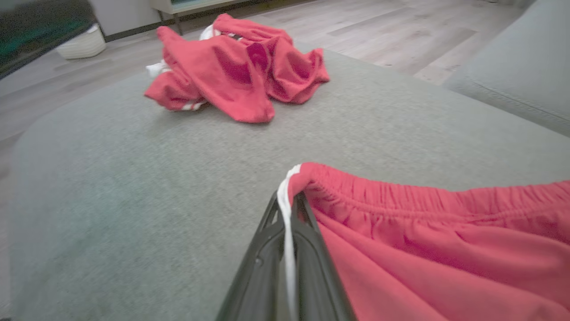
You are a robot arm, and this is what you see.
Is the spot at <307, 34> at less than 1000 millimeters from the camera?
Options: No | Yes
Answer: No
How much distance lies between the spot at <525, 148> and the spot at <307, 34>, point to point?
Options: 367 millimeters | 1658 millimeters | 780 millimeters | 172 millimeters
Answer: 1658 millimeters
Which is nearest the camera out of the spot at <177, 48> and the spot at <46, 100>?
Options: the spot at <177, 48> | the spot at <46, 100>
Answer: the spot at <177, 48>
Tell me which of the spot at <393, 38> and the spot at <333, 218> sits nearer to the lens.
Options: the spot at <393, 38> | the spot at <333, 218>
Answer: the spot at <333, 218>
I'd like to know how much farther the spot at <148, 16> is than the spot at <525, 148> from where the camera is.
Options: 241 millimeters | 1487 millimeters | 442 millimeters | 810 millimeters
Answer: 1487 millimeters
